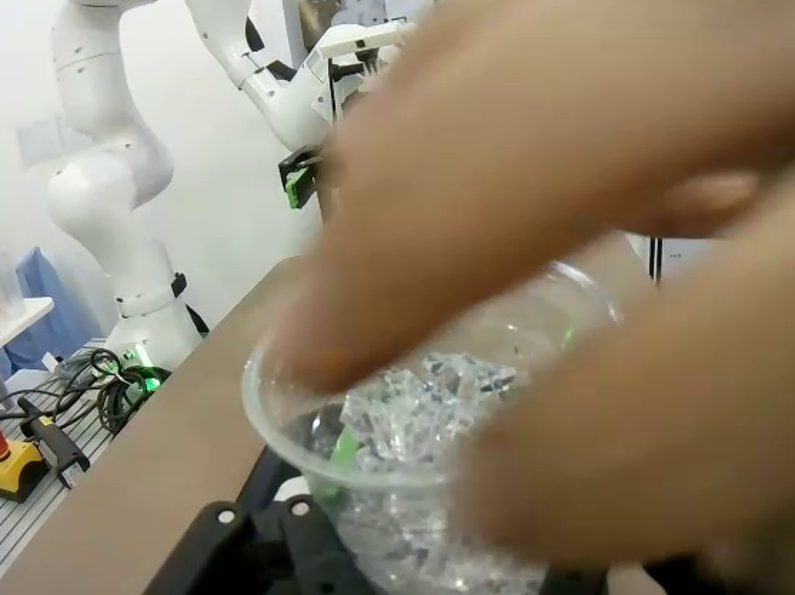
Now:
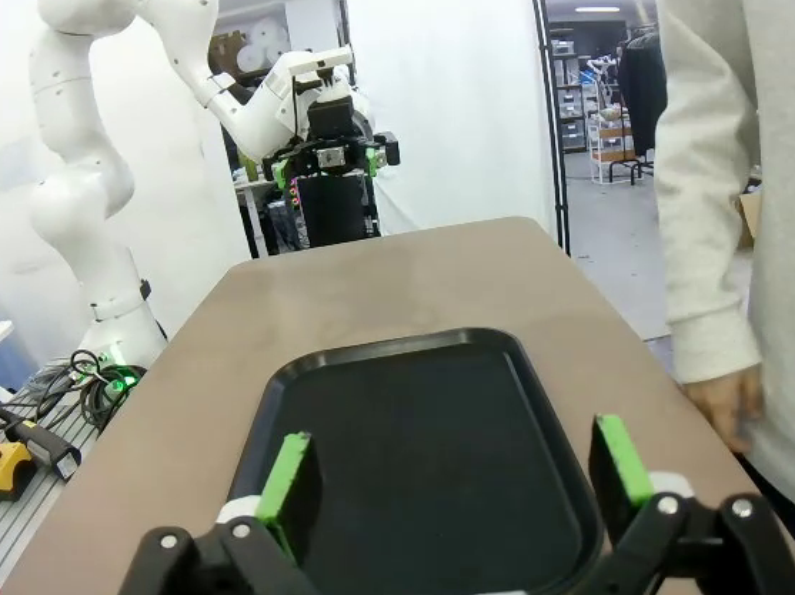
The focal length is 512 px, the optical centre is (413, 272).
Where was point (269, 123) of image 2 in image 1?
[306, 112]
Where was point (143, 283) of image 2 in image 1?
[177, 277]
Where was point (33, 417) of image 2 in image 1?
[52, 411]
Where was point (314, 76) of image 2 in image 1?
[354, 59]
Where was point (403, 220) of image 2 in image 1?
hidden
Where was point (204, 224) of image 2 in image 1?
[274, 199]
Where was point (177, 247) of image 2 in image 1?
[245, 220]
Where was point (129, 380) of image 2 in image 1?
[152, 383]
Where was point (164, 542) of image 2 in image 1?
on the gripper
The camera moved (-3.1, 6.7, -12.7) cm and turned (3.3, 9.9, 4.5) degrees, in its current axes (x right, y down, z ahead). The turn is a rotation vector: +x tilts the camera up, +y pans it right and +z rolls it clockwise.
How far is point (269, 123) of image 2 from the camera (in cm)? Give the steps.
Same point in image 1: (306, 112)
Lens distortion: too large to triangulate
Depth by eye ≈ 64.8 cm
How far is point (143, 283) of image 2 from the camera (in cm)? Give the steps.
Same point in image 1: (177, 277)
Lens distortion: too large to triangulate
Depth by eye ≈ 81.4 cm
